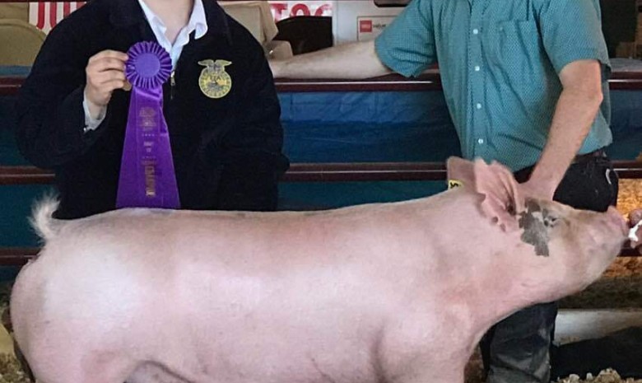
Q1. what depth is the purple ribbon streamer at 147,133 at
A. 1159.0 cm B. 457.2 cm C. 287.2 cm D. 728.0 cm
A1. C

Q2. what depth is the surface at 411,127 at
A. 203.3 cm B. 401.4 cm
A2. B

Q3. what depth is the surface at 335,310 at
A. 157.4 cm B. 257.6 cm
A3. B

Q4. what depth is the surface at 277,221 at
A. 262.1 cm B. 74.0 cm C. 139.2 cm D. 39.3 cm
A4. A

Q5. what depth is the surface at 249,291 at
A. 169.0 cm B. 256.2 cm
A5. B

